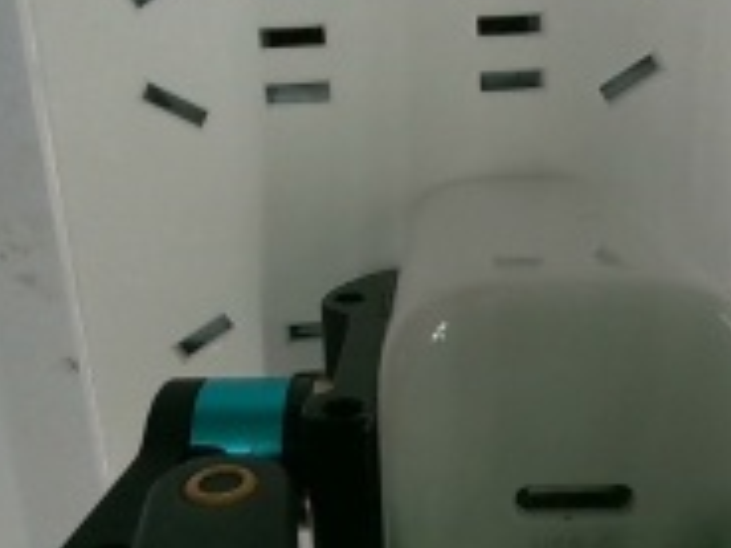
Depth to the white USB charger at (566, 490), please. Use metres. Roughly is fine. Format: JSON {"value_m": 0.07}
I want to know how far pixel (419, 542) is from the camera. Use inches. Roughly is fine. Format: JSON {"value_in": 3}
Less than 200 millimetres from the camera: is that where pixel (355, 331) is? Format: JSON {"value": true}
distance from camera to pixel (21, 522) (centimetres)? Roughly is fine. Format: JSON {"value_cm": 15}
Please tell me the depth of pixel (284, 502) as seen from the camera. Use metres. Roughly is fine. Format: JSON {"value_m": 0.07}
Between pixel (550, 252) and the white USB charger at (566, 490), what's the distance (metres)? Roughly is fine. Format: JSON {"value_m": 0.02}
